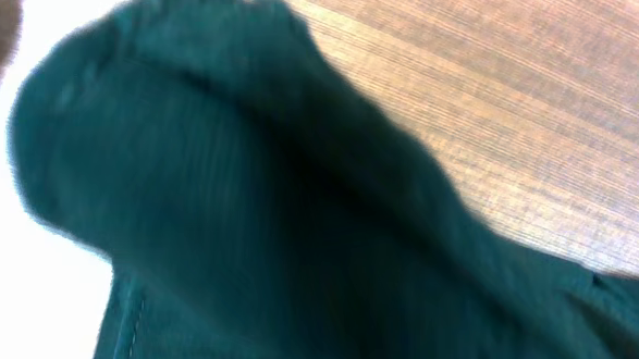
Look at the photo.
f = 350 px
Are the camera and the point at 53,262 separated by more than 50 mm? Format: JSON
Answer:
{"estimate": true}
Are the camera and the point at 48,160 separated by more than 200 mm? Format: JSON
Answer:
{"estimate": false}
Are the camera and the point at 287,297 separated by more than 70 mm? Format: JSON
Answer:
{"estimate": true}
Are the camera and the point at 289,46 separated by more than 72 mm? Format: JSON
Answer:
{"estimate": true}
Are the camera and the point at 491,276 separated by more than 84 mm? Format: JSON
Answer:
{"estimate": true}
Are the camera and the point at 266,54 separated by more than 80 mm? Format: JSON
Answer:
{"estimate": true}
